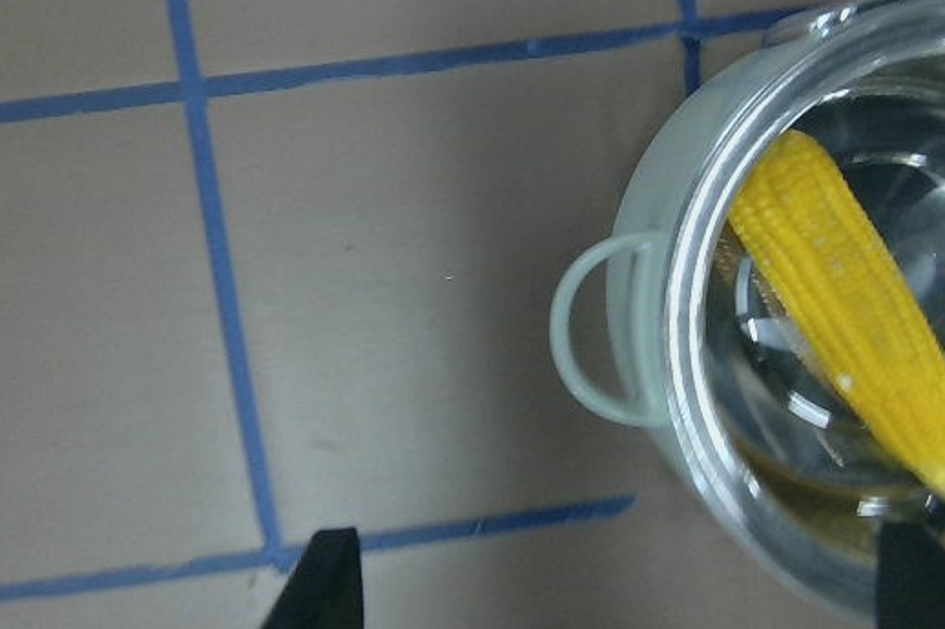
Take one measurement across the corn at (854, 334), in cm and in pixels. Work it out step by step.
Physical span ~ 4.7 cm
Edges: (815, 358), (915, 298)
Span in the image = sqrt((915 - 815)**2 + (358 - 298)**2) = 117 px
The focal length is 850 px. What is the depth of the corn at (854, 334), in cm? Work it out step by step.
Distance = focal length * physical span / span in the image = 850 * 4.7 / 117 = 34.1 cm
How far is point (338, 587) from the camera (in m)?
0.132
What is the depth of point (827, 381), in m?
0.391
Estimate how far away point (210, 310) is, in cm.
42.0
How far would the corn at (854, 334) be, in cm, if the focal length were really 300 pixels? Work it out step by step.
Distance = focal length * physical span / span in the image = 300 * 4.7 / 117 = 12.1 cm
